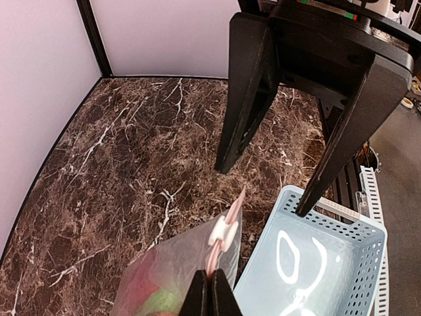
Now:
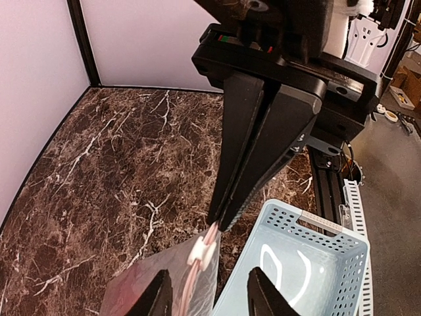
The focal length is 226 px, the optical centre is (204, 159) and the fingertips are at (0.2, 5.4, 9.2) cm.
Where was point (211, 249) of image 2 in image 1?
[233, 229]
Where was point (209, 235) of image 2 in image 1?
[231, 213]
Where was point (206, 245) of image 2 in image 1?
[228, 224]
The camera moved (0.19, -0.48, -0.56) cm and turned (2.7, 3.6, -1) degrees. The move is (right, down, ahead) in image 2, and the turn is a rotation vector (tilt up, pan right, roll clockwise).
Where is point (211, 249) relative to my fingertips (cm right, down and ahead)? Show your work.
In image 1: (233, 229)
Lens distortion: small
With the camera's turn undone = (233, 229) rotated by (-2.7, -3.6, 1) degrees = (218, 241)
Disparity in y = 241 - 249 = -8 px, too small to triangulate
Estimated depth ≈ 10.4 cm
Right of the camera ≈ 0.3 cm
Down from the camera ≈ 4.4 cm
Offset = (right, down, depth) - fingertips = (0.3, 4.4, 10.4) - (0.2, 5.4, 9.2) = (0.1, -1.0, 1.2) cm
Is that point where the fingertips would close? maybe
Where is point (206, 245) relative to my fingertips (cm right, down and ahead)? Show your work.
In image 1: (228, 224)
Lens distortion: small
With the camera's turn undone = (228, 224) rotated by (-2.7, -3.6, 1) degrees = (213, 236)
Disparity in y = 236 - 245 = -9 px, too small to triangulate
Estimated depth ≈ 10.3 cm
Right of the camera ≈ 0.1 cm
Down from the camera ≈ 4.1 cm
Offset = (right, down, depth) - fingertips = (0.1, 4.1, 10.3) - (0.2, 5.4, 9.2) = (-0.1, -1.3, 1.1) cm
Is that point where the fingertips would close? maybe
